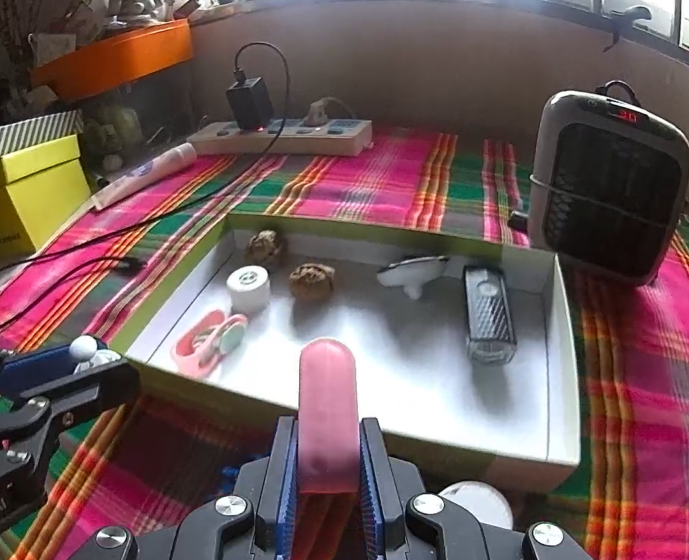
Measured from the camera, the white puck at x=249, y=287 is 242 mm away.
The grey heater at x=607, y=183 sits 216 mm from the camera.
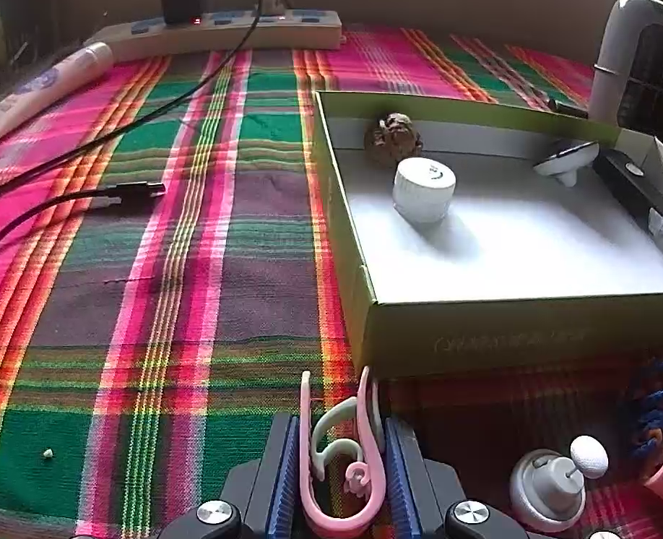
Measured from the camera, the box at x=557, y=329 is 130 mm away.
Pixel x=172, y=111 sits 272 mm from the camera.
